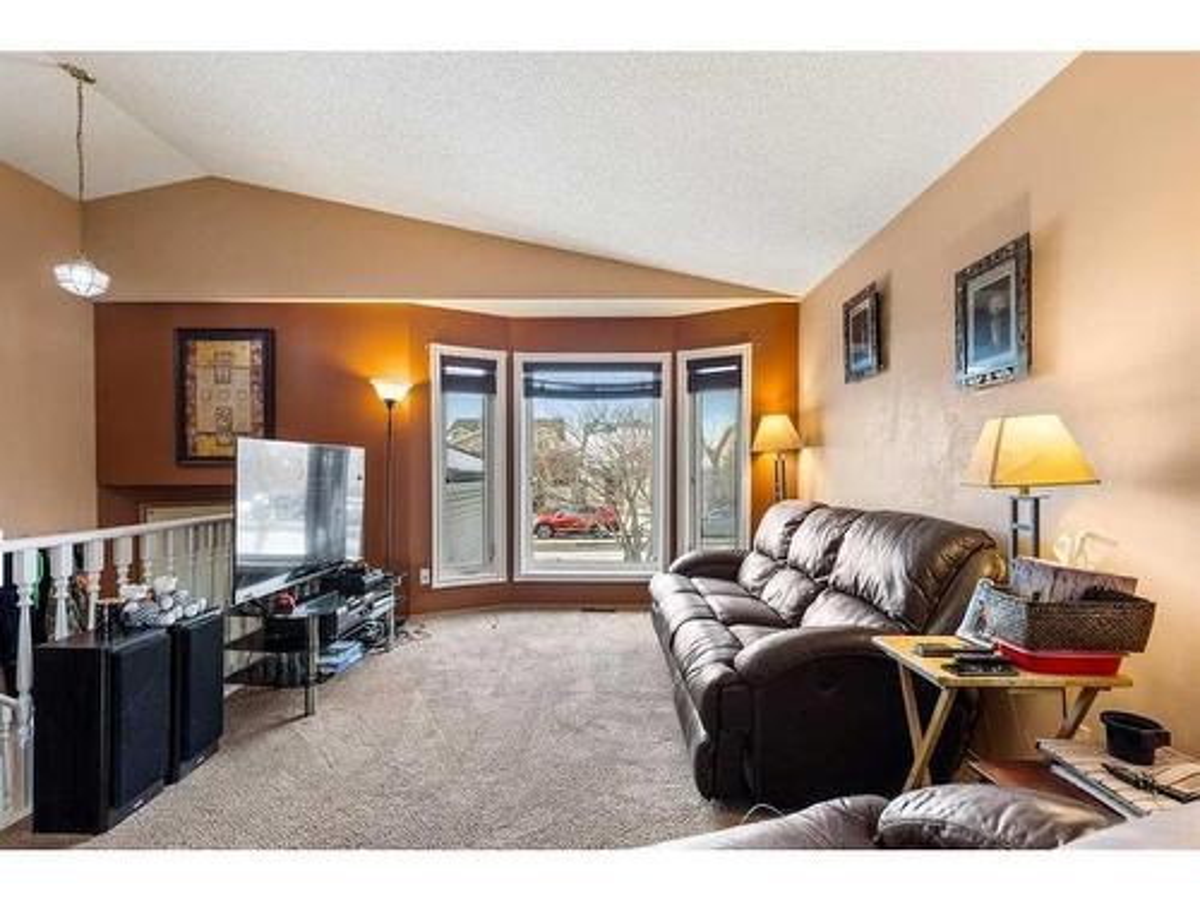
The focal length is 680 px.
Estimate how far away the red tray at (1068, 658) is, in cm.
170.7
